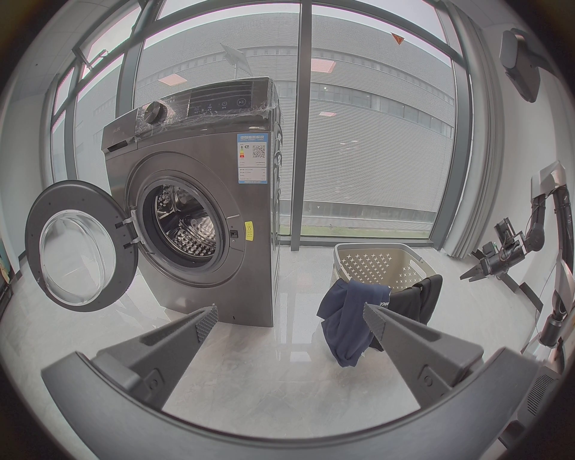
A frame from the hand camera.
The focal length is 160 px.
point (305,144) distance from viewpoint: 33.7 in
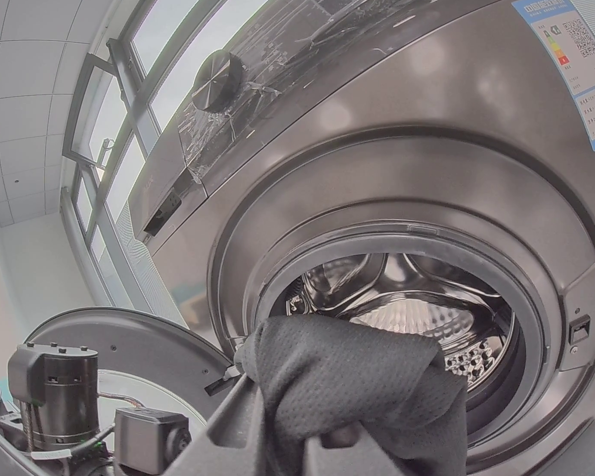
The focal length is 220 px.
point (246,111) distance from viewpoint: 6.7 in
